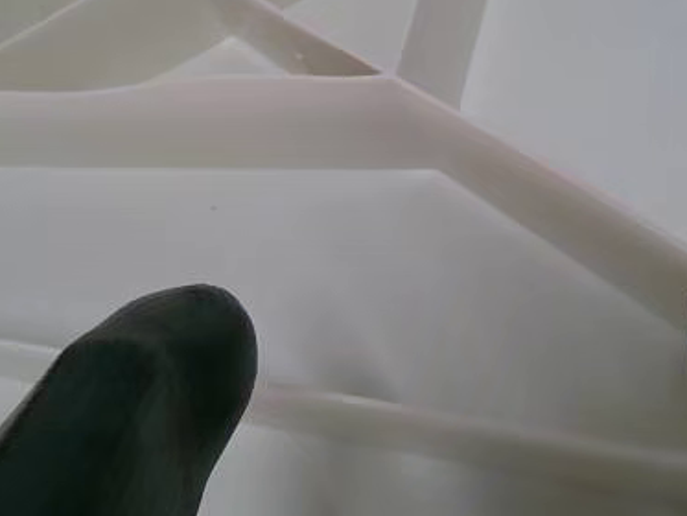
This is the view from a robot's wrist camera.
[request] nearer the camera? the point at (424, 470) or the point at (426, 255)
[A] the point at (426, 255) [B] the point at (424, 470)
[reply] B
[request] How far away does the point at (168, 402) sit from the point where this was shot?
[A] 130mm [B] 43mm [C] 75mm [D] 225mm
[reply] C
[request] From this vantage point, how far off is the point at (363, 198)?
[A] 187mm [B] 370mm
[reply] A
